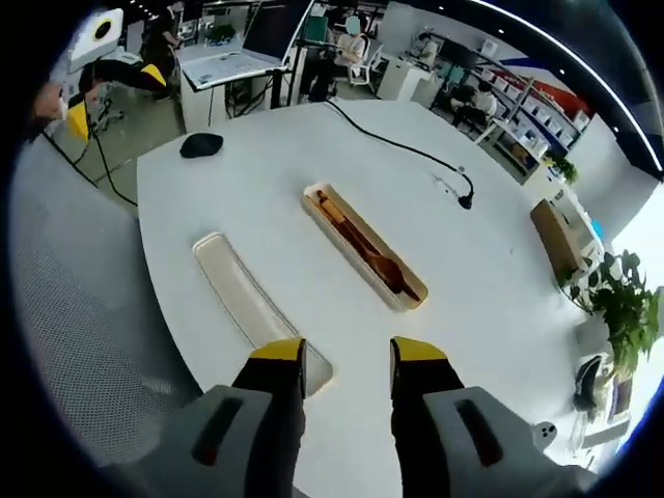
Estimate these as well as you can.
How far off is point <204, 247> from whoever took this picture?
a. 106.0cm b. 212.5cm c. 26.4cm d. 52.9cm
c
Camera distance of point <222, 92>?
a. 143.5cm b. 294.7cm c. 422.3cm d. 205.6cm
a
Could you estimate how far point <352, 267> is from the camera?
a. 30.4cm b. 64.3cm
a
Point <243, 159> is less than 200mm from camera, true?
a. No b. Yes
a
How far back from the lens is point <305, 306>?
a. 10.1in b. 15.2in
a
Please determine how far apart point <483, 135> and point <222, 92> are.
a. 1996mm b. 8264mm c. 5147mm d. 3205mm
d
